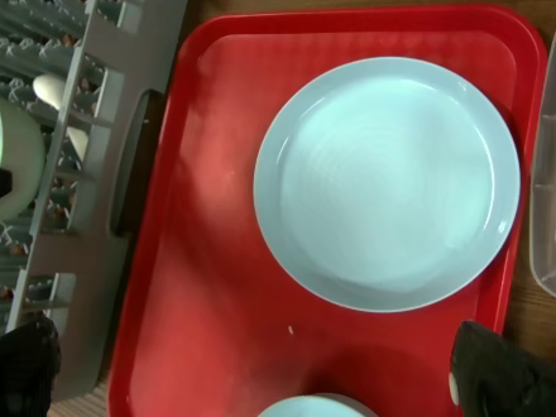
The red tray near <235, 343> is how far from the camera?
13.5 in from the camera.

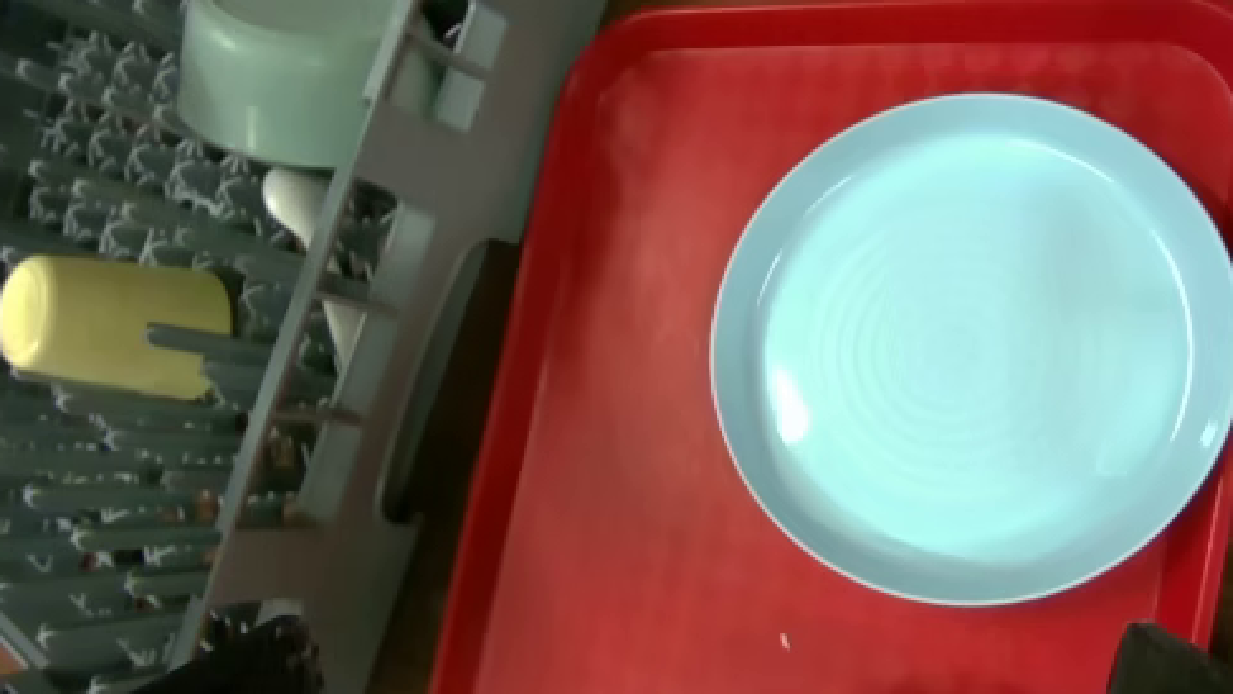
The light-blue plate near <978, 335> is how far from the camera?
12.1 in from the camera.

